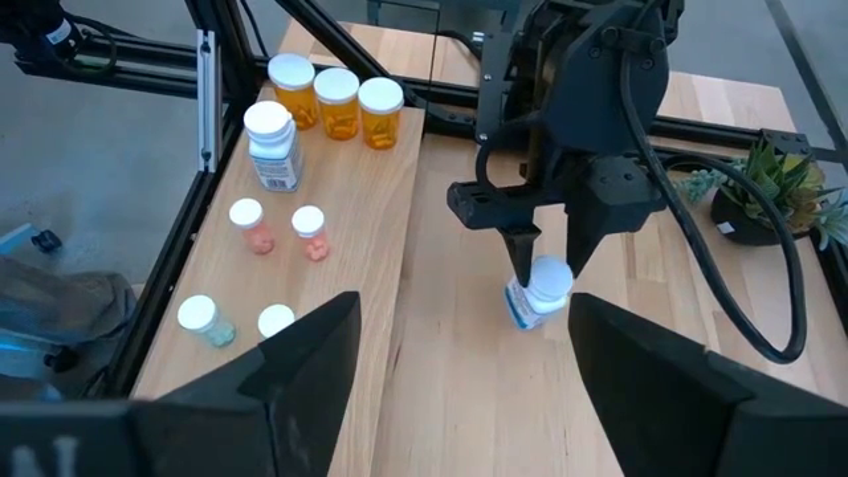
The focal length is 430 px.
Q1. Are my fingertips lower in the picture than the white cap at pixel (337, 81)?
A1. Yes.

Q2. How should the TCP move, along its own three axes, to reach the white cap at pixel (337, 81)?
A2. Head 10 cm left, 5 cm up and 36 cm forward.

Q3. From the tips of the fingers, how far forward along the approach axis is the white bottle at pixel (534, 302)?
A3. About 24 cm, forward only.

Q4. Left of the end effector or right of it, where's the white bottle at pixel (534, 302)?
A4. right

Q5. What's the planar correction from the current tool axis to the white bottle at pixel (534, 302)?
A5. In the end effector's frame, pointing the fingers straight at the white bottle at pixel (534, 302) calls for a shift of 9 cm right and 13 cm down.

